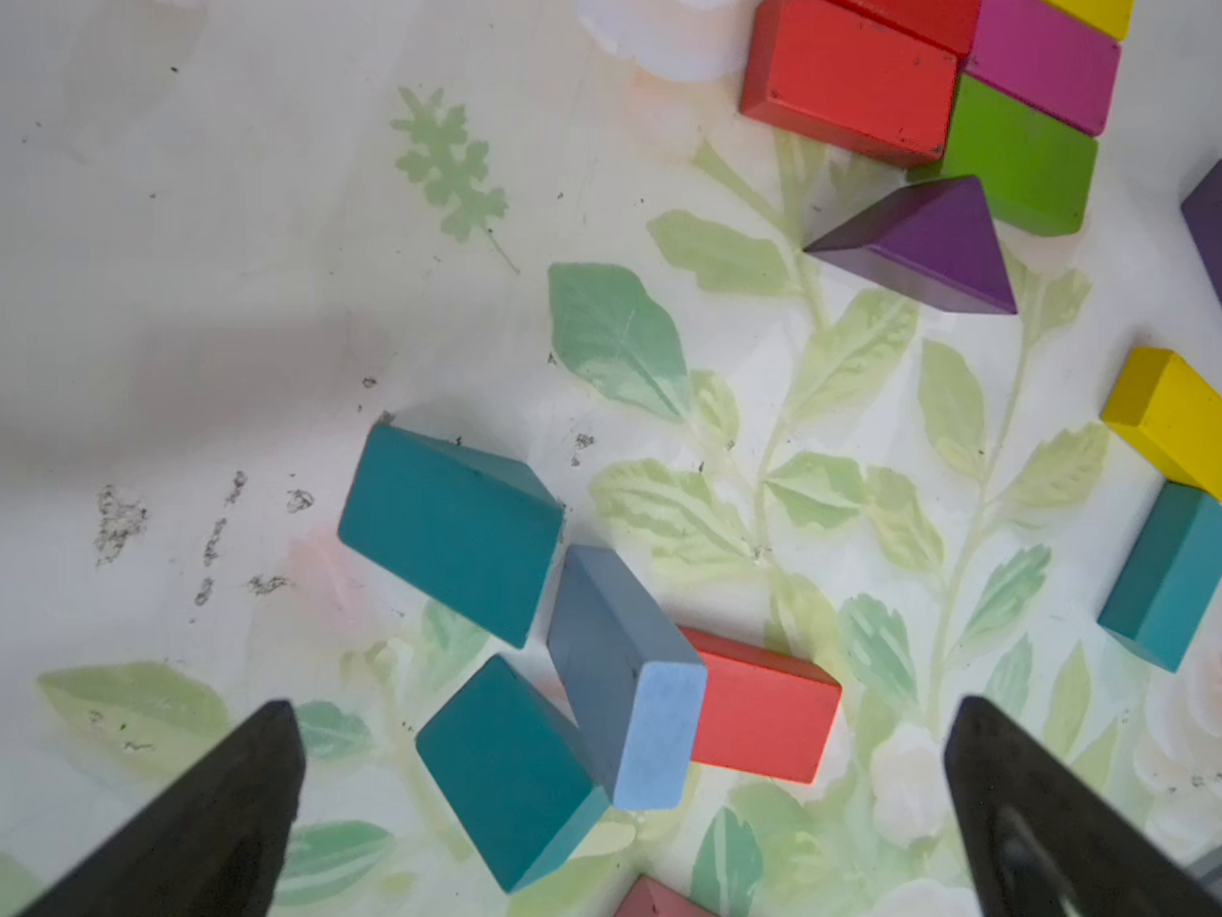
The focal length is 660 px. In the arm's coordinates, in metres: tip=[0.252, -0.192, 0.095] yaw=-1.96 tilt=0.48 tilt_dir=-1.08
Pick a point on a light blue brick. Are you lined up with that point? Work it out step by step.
Light blue brick: pixel (630, 666)
Spot straight below the gripper: (533, 533)
Gap right in the image: about 0.010 m
Gap up in the image: about -0.010 m
Image right, in the arm's axes = (cos(yaw), sin(yaw)) = (cos(-1.96), sin(-1.96)) = (-0.379, -0.925)
Image up, in the arm's axes = (-sin(yaw), cos(yaw)) = (0.925, -0.379)
Move = gap right * image right + gap up * image up = 0.010 * (-0.379, -0.925) + (-0.010) * (0.925, -0.379) = (-0.013, -0.005) m
Goal = tip + move = (0.252, -0.192) + (-0.013, -0.005) = (0.239, -0.197) m
Length of the move = sqrt((-0.013)^2 + (-0.005)^2) = 0.014 m
Lined up (within 0.02 m)? 0.014 < 0.02, so yes
